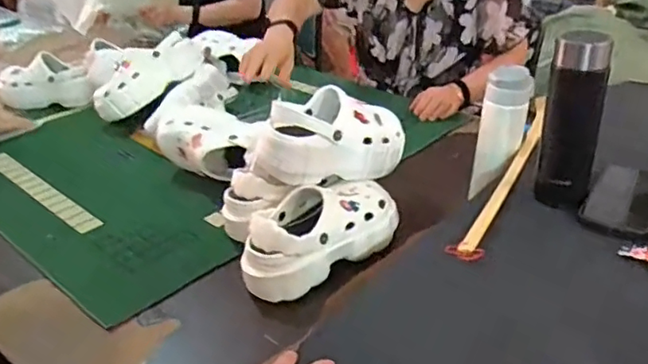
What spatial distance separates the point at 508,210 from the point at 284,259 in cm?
28.2

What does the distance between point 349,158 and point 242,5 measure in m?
1.278

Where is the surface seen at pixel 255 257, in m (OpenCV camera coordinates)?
(-0.086, 0.096, 0.747)

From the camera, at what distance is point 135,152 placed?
1.279 m

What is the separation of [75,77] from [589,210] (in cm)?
115.0

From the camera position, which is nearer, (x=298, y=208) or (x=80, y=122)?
(x=298, y=208)

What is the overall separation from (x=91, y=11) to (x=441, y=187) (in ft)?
4.579

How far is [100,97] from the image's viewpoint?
122.0cm

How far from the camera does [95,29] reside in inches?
76.41

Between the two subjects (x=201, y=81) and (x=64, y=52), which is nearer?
(x=201, y=81)

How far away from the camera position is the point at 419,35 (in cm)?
141.4

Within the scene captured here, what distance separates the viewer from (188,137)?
1.019 metres

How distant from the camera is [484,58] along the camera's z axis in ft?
4.698

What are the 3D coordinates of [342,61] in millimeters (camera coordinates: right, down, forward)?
(89, -571, 2810)

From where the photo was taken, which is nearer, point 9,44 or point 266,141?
point 266,141

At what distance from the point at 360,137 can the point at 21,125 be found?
0.795 meters

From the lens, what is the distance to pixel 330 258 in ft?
2.582

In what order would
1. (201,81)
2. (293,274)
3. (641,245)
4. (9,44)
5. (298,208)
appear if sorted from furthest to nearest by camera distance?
1. (9,44)
2. (201,81)
3. (298,208)
4. (293,274)
5. (641,245)

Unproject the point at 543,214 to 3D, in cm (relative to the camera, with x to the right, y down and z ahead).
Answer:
(26.1, 3.9, 70.7)

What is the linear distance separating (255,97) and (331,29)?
4.783 feet

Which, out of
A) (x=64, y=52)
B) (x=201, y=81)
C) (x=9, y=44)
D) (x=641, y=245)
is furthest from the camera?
(x=64, y=52)

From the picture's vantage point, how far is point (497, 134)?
2.863 feet

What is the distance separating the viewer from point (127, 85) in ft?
4.012
